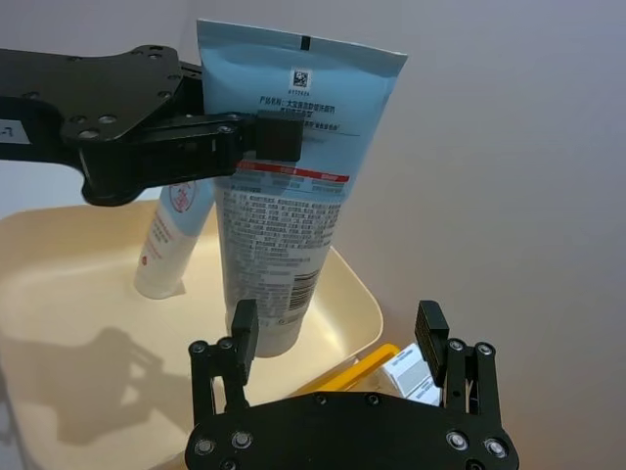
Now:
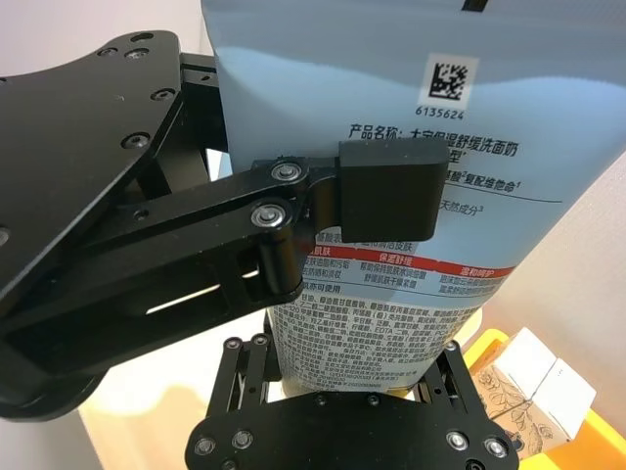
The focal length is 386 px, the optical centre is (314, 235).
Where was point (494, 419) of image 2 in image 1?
hidden
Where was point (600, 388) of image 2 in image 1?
hidden
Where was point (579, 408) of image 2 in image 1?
hidden
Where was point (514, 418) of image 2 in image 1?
hidden
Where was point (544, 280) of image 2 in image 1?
hidden
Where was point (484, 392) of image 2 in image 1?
hidden
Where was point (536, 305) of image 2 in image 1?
hidden
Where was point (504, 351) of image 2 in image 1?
[392, 358]
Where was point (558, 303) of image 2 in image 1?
hidden
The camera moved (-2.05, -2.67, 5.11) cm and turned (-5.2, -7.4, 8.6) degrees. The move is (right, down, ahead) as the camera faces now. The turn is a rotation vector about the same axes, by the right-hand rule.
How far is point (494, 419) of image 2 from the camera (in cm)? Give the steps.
Same point in image 1: hidden, so can't triangulate
Depth ≈ 32.3 cm
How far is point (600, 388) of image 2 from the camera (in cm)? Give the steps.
Same point in image 1: hidden, so can't triangulate
Depth ≈ 33.7 cm
